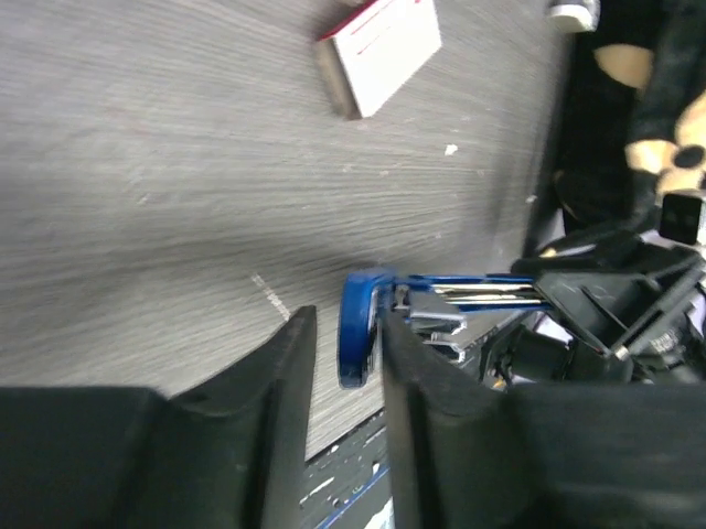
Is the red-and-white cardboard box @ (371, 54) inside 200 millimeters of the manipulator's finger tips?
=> yes
